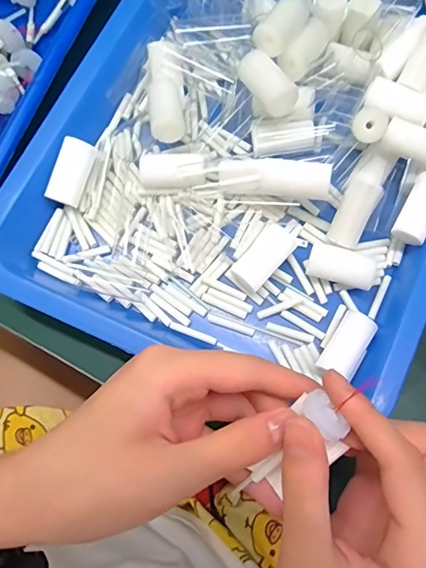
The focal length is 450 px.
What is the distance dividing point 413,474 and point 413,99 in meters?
0.22

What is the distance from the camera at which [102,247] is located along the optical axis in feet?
0.99

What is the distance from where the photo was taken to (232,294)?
282mm

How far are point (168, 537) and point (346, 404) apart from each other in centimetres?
30.2

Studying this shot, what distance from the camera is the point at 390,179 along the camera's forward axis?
27.7cm

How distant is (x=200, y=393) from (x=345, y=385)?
59 mm

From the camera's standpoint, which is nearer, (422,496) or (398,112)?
(422,496)

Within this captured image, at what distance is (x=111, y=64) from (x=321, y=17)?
0.465 ft

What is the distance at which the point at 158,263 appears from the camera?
29.0 centimetres

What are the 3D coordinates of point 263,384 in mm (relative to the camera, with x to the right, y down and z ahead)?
(22, 43, 188)

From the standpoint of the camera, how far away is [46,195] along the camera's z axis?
0.959ft

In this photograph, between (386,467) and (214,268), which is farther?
(214,268)

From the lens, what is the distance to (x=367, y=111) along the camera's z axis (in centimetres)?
25.6

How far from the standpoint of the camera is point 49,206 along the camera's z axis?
0.987 feet

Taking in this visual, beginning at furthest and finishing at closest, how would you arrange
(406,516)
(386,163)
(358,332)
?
1. (386,163)
2. (358,332)
3. (406,516)

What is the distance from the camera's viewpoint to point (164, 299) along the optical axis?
11.25 inches

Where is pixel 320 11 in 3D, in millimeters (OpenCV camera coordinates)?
(70, -176, 293)

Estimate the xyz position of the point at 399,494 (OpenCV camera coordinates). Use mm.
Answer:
(70, 79, 159)

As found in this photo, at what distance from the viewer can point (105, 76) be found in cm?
31.1

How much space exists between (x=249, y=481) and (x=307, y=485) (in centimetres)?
3.4

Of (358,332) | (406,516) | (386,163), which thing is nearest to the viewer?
(406,516)

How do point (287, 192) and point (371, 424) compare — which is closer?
point (371, 424)

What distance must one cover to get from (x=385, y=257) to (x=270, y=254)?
0.248 feet
